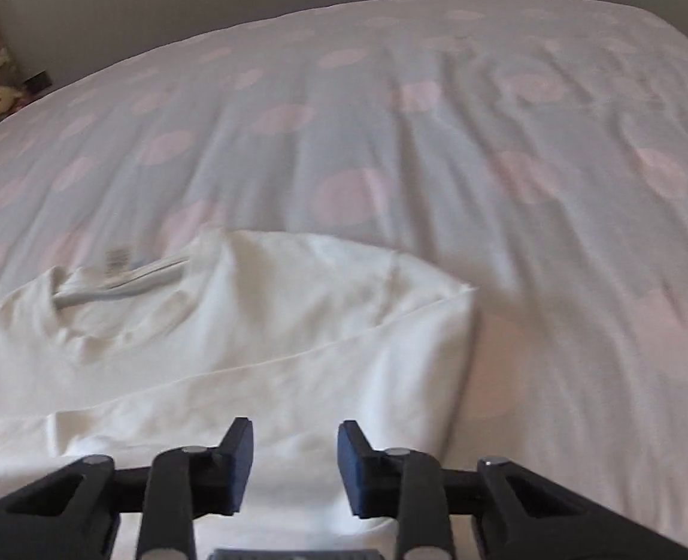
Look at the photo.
Can you measure the surface at (117,172) to the surface at (547,140)? 47.6 cm
Can you measure the surface at (433,59) to the surface at (471,399)? 46.5 cm
Can you measure the surface at (669,452) to the surface at (44,379)? 44.2 cm
Estimate the distance between the camera and the surface at (406,226). 33.4 cm
For this image, is the camera closer to the surface at (44,379) or not, when compared with the surface at (547,140)? Yes
quick q: the surface at (669,452) under 9.1 cm from the cam? No
Range to the surface at (471,399)? 23.9 cm
Where along the depth axis is the surface at (117,172), counting from the camera? 48.4 cm
